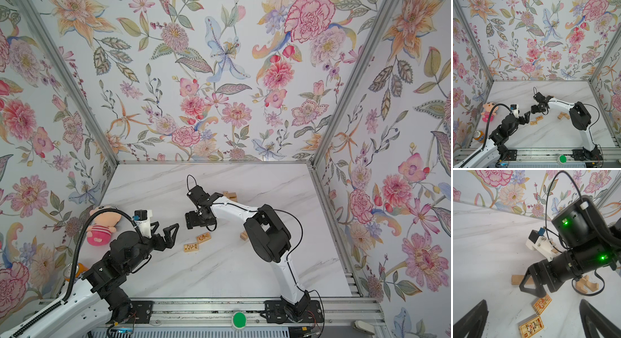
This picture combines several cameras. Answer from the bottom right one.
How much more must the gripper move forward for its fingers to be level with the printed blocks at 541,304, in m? 0.119 m
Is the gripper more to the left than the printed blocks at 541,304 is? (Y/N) Y
